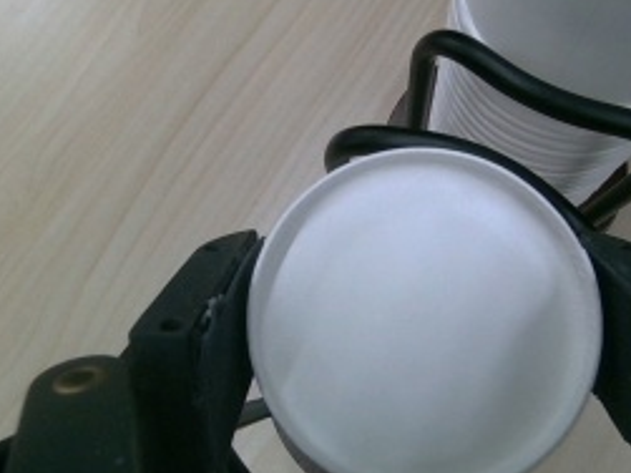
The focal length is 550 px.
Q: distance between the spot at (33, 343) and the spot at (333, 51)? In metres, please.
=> 0.192 metres
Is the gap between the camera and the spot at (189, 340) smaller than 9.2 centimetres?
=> Yes
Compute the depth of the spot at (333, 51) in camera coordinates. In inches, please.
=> 10.6 inches
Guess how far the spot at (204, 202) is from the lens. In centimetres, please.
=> 25.6 centimetres
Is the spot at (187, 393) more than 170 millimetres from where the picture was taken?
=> No
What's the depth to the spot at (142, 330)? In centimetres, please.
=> 7.1 centimetres
